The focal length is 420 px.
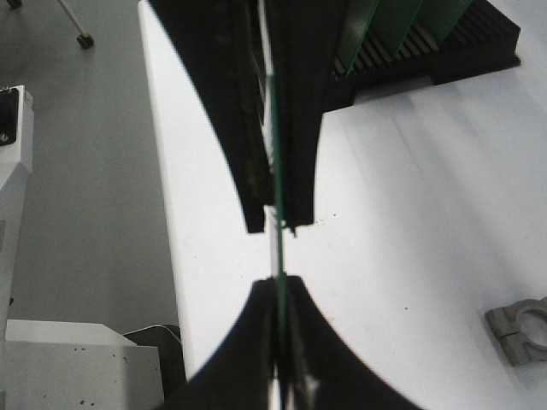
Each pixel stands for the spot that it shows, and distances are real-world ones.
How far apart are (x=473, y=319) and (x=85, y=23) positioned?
1864mm

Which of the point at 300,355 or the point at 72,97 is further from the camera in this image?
the point at 72,97

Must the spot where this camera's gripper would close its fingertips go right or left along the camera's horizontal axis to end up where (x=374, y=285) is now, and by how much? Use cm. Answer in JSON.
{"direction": "right", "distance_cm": 7.6}

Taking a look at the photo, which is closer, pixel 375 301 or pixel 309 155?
pixel 309 155

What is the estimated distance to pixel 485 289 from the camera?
1.029 ft

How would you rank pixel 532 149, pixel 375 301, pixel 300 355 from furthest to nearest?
pixel 532 149, pixel 375 301, pixel 300 355

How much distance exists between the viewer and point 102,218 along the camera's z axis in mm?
1224

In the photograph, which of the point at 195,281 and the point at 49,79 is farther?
the point at 49,79

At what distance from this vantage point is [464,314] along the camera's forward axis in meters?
0.31

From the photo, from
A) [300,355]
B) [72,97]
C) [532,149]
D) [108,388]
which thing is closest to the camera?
[300,355]

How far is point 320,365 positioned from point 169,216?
0.31 meters

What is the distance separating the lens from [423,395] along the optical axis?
0.28 meters

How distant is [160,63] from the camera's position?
473mm

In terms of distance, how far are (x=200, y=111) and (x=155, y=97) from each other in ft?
0.18

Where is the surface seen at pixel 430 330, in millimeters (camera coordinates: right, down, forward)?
(113, 97, 302)

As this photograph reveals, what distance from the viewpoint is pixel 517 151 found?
1.231 ft

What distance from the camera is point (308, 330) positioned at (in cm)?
8.5

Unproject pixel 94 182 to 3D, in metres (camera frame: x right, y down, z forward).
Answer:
(-0.541, -0.040, 1.298)

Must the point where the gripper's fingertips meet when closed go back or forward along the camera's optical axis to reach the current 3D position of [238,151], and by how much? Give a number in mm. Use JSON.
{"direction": "back", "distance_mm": 20}

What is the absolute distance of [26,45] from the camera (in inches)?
66.60

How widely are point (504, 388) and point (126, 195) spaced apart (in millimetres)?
1149

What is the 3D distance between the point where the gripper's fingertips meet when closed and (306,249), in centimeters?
22.8

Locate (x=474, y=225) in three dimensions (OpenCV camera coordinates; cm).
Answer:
(16.4, 2.5, 34.1)

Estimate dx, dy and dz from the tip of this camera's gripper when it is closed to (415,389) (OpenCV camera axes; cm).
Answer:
(9.4, 9.8, 16.6)

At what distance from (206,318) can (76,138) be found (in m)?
1.27

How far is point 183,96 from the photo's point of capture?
1.455 feet

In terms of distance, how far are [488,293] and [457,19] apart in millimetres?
244
